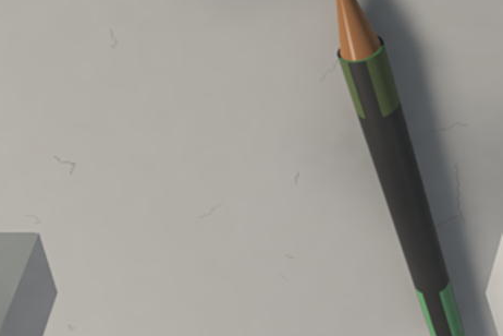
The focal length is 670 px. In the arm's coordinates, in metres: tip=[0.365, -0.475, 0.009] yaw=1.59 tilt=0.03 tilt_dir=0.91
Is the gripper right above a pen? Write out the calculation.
Pen: at (399, 175)
Spot straight below the gripper: (269, 91)
Offset right in the image ≈ 0.029 m
Offset up in the image ≈ -0.016 m
Image right, in the arm's axes = (cos(yaw), sin(yaw)) = (cos(1.59), sin(1.59)) = (-0.019, 1.000)
Image up, in the arm's axes = (-sin(yaw), cos(yaw)) = (-1.000, -0.019)
Move = offset right × image right + offset up × image up = 0.029 × (-0.019, 1.000) + (-0.016) × (-1.000, -0.019) = (0.015, 0.029) m
Target = tip + move = (0.365, -0.475) + (0.015, 0.029) = (0.380, -0.446) m
Distance to move = √(0.015² + 0.029²) = 0.033 m
Lined up (within 0.02 m)? 0.033 ≥ 0.02, so no
